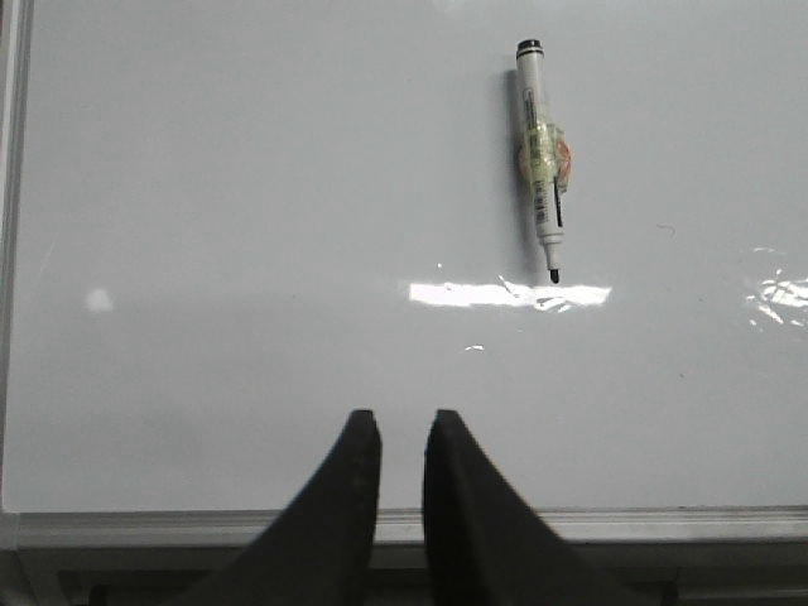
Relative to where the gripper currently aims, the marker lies 77 millimetres to the right and 27 millimetres up.
